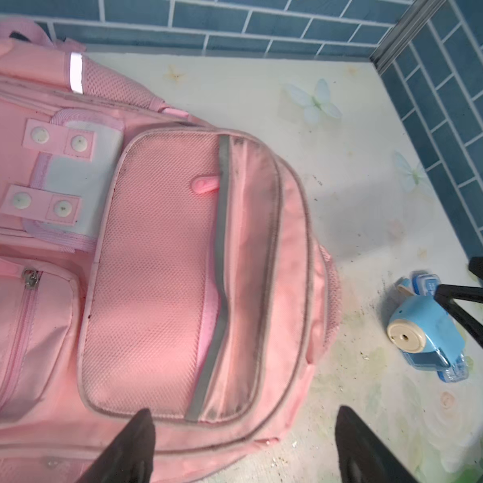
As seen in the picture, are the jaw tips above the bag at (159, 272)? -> no
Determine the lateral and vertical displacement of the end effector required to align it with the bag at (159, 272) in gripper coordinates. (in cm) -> left 7.5 centimeters, down 3.3 centimeters
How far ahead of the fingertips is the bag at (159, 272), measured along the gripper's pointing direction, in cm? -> 16.2 centimeters
